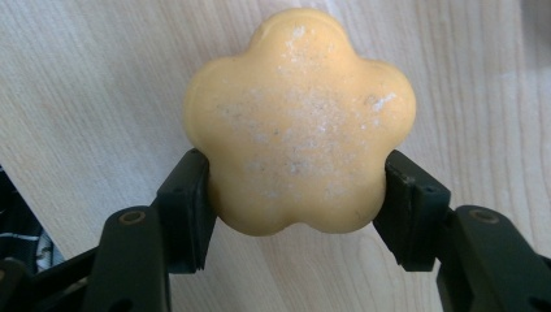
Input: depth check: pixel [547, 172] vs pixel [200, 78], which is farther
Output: pixel [547, 172]
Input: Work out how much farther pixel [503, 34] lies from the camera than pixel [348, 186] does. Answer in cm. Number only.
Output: 3.8
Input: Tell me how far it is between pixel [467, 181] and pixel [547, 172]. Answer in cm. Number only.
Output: 3.9
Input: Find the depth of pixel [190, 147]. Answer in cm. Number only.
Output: 11.5
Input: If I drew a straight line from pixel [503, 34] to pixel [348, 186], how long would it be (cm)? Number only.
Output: 10.1
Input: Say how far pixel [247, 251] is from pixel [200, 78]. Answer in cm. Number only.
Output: 8.5
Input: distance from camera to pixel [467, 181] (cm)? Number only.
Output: 12.9
